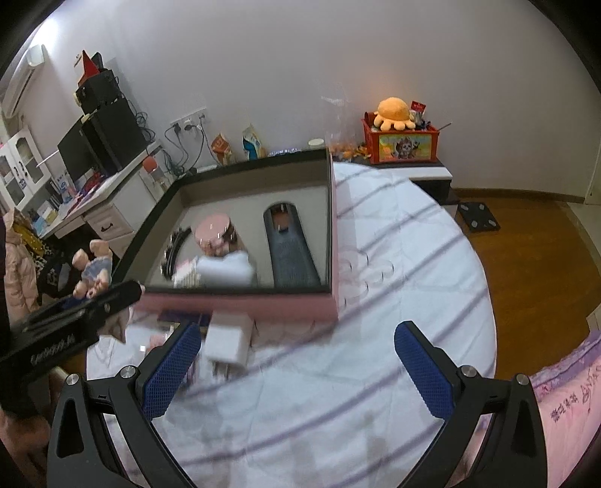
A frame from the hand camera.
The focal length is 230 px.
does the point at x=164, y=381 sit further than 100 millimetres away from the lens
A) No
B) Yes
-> A
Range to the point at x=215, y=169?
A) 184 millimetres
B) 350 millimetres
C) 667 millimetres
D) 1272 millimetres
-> B
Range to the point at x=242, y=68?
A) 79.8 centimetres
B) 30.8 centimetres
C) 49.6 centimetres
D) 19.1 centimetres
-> A
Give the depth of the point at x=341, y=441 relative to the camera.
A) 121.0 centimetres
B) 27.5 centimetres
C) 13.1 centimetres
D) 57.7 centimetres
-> C
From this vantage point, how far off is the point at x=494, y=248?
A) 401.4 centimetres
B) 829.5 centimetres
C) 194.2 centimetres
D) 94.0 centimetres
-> D
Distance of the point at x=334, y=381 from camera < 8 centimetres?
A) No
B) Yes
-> A
